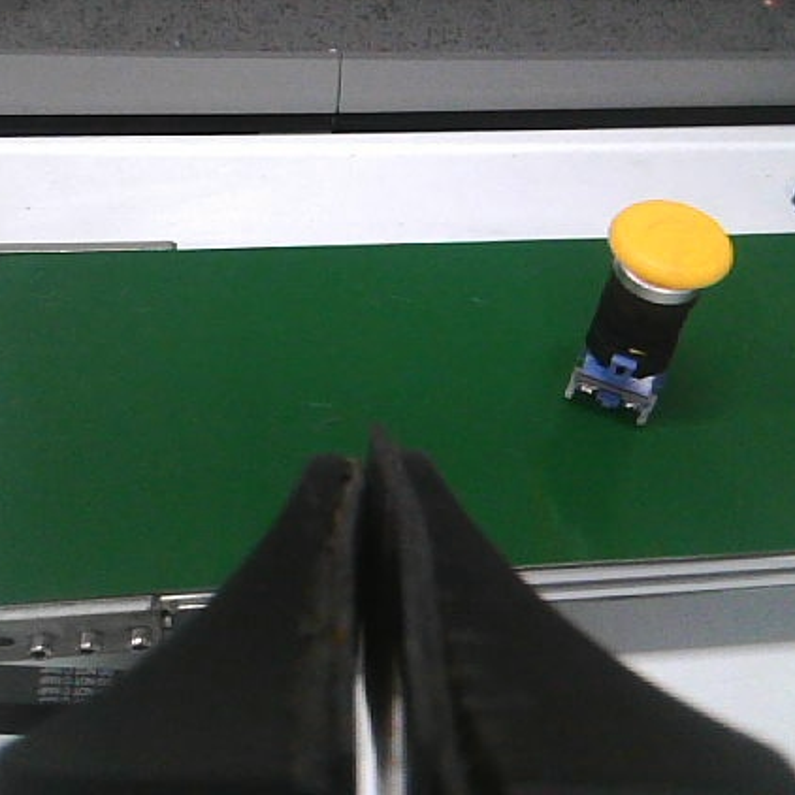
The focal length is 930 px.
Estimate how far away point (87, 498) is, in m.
0.30
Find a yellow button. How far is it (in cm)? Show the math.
Position in the image: (669, 243)
Endpoints: (611, 244), (731, 244)
Size in the image = 731 - 611 = 120 px
Physical size ≈ 3.7 cm
Depth = focal length · physical size / size in the image = 930 · 3.7 / 120 = 28.7 cm
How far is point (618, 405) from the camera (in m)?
0.34
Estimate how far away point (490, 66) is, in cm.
53.7
